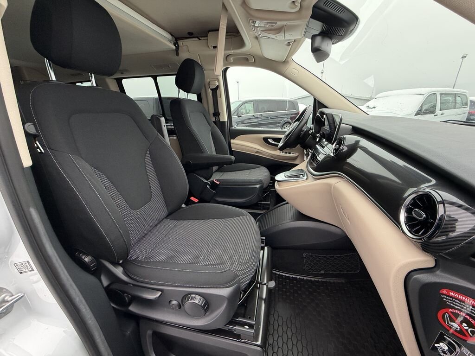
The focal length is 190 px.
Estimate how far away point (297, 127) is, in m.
1.38
